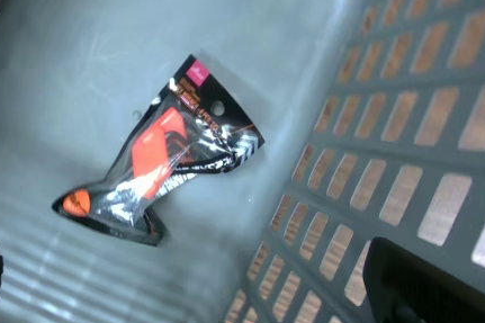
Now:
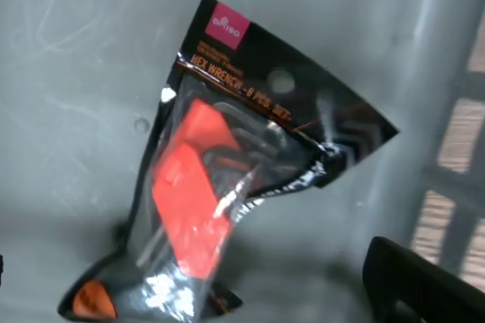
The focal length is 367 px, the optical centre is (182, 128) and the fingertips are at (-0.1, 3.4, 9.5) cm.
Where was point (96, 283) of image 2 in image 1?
[83, 190]
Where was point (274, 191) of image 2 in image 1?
[199, 167]
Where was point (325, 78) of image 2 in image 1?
[240, 111]
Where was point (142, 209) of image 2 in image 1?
[122, 158]
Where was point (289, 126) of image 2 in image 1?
[217, 134]
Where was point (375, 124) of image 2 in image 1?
[256, 137]
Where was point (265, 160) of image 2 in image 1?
[199, 149]
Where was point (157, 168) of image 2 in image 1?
[138, 136]
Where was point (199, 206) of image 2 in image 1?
[156, 159]
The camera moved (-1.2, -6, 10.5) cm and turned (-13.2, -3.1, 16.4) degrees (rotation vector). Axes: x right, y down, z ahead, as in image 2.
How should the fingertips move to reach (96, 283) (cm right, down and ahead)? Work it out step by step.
Same point in image 1: (83, 190)
Lens distortion: small
With the camera's turn undone = (83, 190) rotated by (13.2, 3.1, -16.4) degrees = (114, 128)
Parallax in y = 128 − 283 = -155 px
Pixels from centre = 128 − 128 = 0 px
Depth = (focal length × move down − pixels from centre × move ahead) ÷ parallax = (367 × (-6) − 0 × 10.5) ÷ (-155) = (-2202 − 0) ÷ (-155) = -2202 ÷ (-155) = 14.2 cm
Right of the camera = (x − centre x) × depth ÷ focal length = (96 − 182) × 14.2 ÷ 367 = -3.3 cm
Down from the camera = (y − centre y) × depth ÷ focal length = (283 − 128) × 14.2 ÷ 367 = 6.0 cm
Offset = (right, down, depth) − fingertips = (-3.3, 6.0, 14.2) − (-0.1, 3.4, 9.5) = (-3.2, 2.6, 4.7) cm
Between the fingers? no
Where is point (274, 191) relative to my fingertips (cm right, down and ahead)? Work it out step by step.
Same point in image 1: (199, 167)
Lens distortion: small
With the camera's turn undone = (199, 167) rotated by (13.2, 3.1, -16.4) degrees = (217, 74)
Parallax in y = 74 − 191 = -117 px
Pixels from centre = 74 − 128 = -54 px
Depth = (focal length × move down − pixels from centre × move ahead) ÷ parallax = (367 × (-6) − (-54) × 10.5) ÷ (-117) = (-2202 − (-567)) ÷ (-117) = -1635 ÷ (-117) = 14.0 cm
Right of the camera = (x − centre x) × depth ÷ focal length = (274 − 182) × 14.0 ÷ 367 = 3.5 cm
Down from the camera = (y − centre y) × depth ÷ focal length = (191 − 128) × 14.0 ÷ 367 = 2.4 cm
Offset = (right, down, depth) − fingertips = (3.5, 2.4, 14.0) − (-0.1, 3.4, 9.5) = (3.6, -1.0, 4.5) cm
Between the fingers? no
